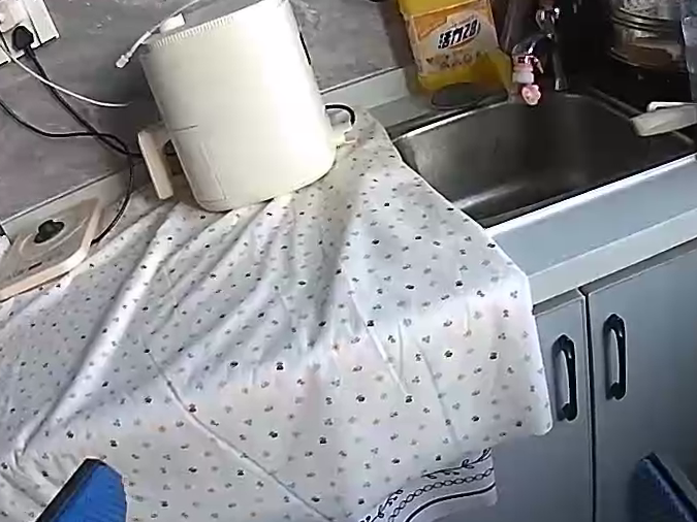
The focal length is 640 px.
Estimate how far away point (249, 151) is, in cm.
78.7
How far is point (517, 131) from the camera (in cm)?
94.6
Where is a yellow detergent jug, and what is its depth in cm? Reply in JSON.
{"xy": [456, 21], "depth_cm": 93.5}
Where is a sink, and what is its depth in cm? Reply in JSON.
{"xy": [529, 155], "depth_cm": 96.2}
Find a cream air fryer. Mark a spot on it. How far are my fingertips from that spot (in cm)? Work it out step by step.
Where the fingertips would meet: at (377, 453), depth ≈ 12.9 cm
Cream air fryer: at (245, 98), depth ≈ 75.0 cm
Ahead = object depth - fingertip depth = 75.0 - 12.9 = 62.1 cm
Right of the fingertips ≈ -15.7 cm
Down from the fingertips ≈ -25.7 cm
Straight-line distance = √(ahead² + right² + down²) = √(62.1² + (-15.7)² + (-25.7)²) = 69.0 cm
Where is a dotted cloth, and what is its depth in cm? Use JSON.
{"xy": [250, 335], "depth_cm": 60.2}
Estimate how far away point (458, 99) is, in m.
0.947
